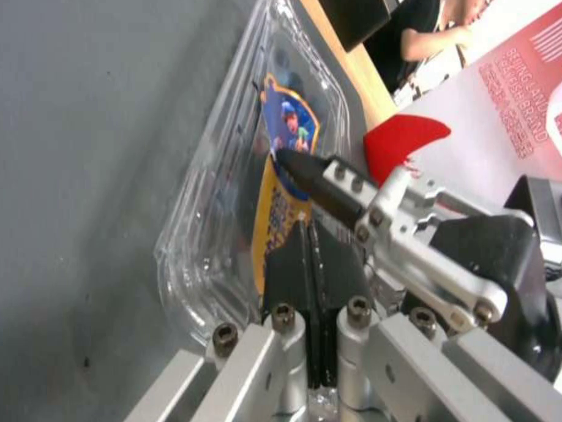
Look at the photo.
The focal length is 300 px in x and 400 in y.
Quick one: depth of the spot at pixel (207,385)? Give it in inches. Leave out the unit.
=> 3.1
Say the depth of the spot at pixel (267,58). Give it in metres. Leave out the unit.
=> 0.242
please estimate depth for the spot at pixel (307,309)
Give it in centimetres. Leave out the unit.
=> 9.1
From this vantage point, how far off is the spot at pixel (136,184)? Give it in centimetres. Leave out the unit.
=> 11.8
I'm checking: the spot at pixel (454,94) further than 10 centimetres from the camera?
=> yes
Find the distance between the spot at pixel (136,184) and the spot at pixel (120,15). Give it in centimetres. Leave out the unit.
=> 6.5
